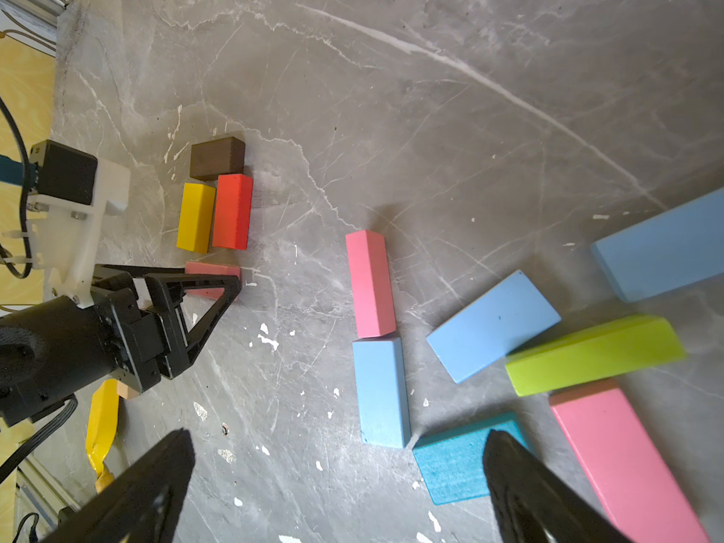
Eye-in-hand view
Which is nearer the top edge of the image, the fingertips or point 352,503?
the fingertips
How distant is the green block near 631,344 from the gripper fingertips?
12.5 cm
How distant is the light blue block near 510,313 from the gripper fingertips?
11.4 cm
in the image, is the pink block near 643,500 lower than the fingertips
yes
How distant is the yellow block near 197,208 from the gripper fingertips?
25.4 cm
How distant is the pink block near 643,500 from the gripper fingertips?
14.2 cm
